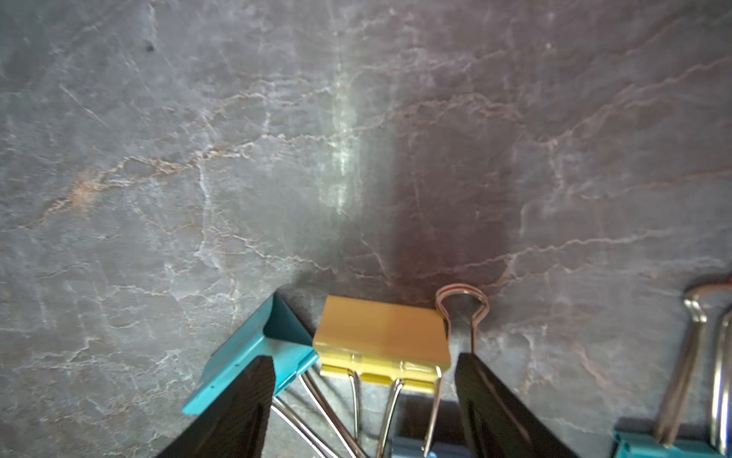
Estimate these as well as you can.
**Question:** Please estimate the fingertips' distance from the teal clip at x=273, y=334. I need it in centimetres.
**Answer:** 4

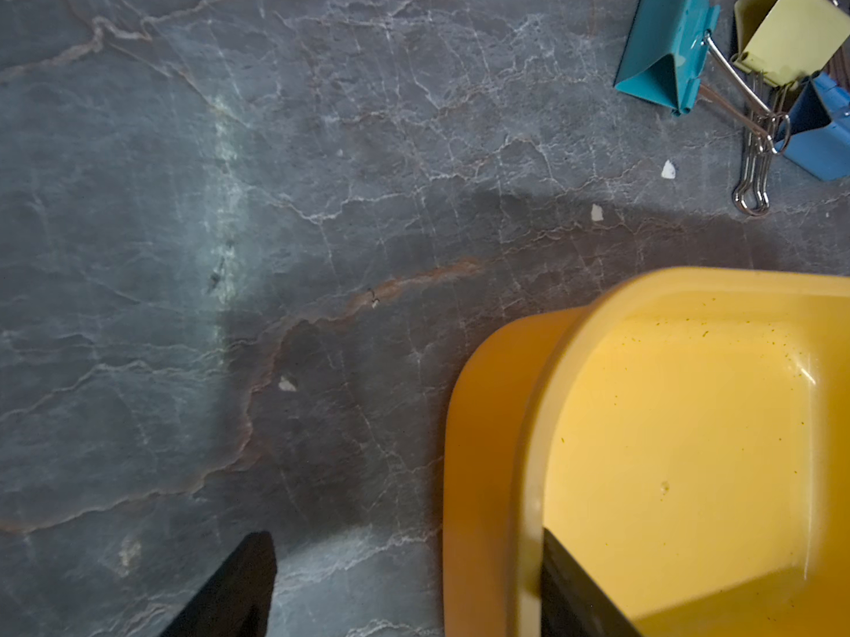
**Question:** Please estimate the fingertips' distance from the blue clip at x=677, y=18. I need it in centimetres.
**Answer:** 21

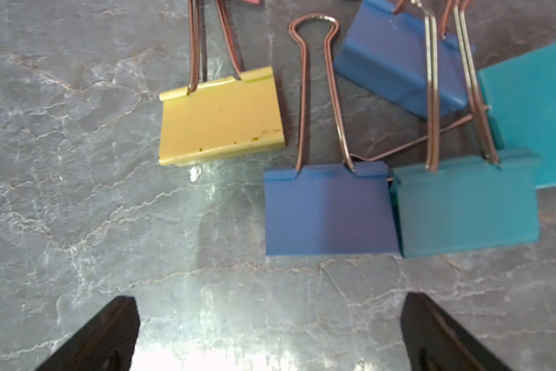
**Question:** Please estimate the fingertips' distance from the blue folded-metal binder clip at x=536, y=87. I need it in centimetres.
**Answer:** 13

